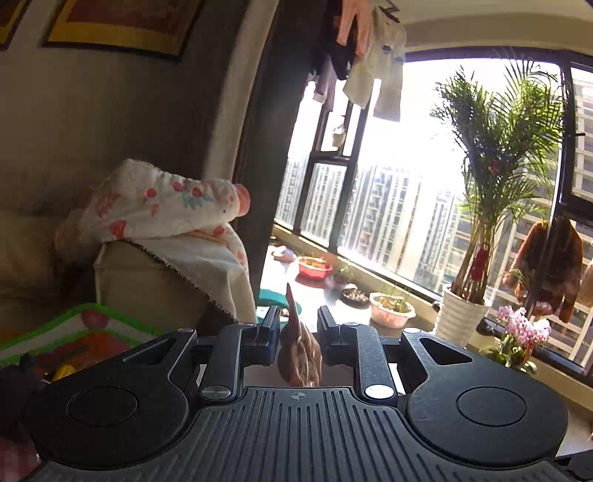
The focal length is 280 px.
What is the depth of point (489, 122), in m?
1.396
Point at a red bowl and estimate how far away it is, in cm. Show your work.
Location: (311, 271)
Edges: (299, 265), (330, 271)
Size in the image = √((330 - 299)² + (271 - 265)²) = 32 px
True size ≈ 29.0 cm
Depth = focal length × true size / size in the image = 280 × 29.0 / 32 = 253.8 cm
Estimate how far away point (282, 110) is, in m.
0.979
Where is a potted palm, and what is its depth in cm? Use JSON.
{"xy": [509, 132], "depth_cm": 128.2}
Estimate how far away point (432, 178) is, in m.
2.107
